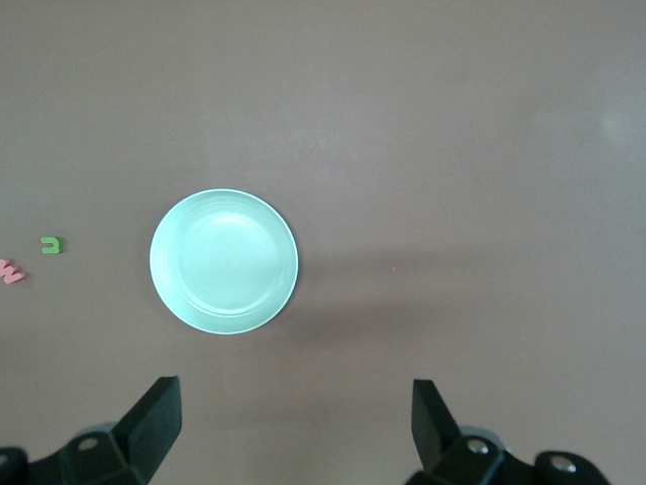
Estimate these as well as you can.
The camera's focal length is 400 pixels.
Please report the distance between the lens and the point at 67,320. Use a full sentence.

From the lens, the point at 67,320 is about 22.2 inches away.

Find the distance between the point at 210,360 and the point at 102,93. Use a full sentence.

A string stretched from the point at 210,360 to the point at 102,93 would measure 15.6 inches.

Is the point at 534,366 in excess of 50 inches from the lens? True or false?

false

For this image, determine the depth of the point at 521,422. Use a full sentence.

The camera is separated from the point at 521,422 by 22.4 inches.

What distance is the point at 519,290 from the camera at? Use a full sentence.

The camera is separated from the point at 519,290 by 21.7 inches.

